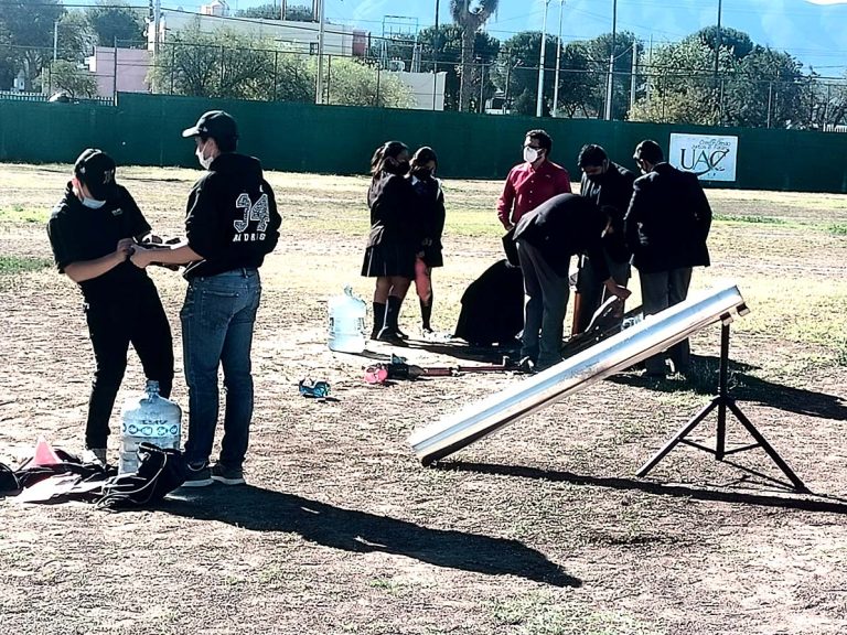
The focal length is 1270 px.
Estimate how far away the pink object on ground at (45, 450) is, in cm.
709.8
